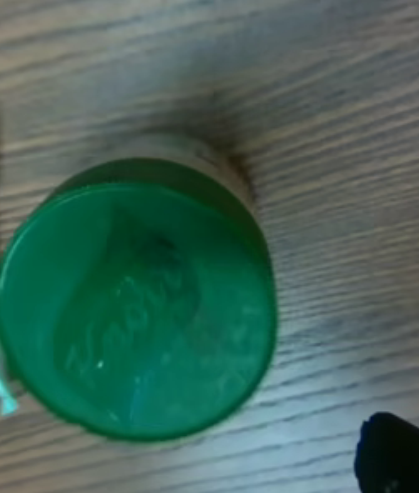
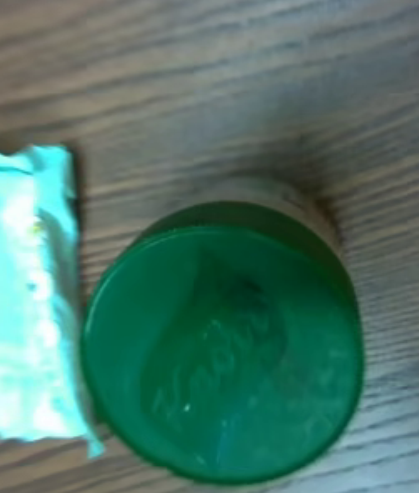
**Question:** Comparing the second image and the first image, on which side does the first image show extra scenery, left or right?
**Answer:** Right.

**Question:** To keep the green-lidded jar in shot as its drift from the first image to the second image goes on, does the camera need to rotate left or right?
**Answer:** Right.

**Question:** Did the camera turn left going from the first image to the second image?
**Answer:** Yes.

